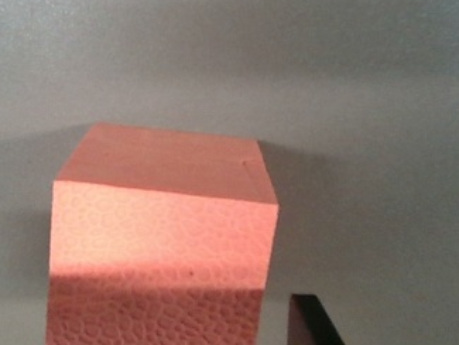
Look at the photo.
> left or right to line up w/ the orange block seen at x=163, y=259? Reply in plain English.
Horizontally, the orange block seen at x=163, y=259 is offset from the gripper to the right.
